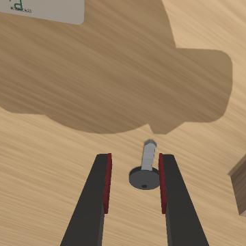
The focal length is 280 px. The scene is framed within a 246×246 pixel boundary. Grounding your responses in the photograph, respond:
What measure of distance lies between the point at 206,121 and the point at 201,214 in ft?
0.340

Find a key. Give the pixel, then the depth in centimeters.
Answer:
(146, 171), 18.4 centimeters

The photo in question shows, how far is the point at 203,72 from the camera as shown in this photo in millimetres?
133

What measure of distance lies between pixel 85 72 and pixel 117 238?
0.607ft

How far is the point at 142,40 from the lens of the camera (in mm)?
125

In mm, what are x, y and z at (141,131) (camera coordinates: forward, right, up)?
(165, 11, -5)

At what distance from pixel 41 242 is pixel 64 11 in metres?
0.243

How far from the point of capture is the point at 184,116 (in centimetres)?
15.3

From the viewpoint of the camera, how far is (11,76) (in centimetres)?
14.6

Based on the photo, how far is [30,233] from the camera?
0.272 metres

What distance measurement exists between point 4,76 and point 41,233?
0.588ft

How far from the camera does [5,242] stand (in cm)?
29.1

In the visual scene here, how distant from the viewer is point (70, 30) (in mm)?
126

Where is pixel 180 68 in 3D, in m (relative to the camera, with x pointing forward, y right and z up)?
(0.133, 0.028, 0.027)

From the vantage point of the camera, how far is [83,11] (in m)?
0.118
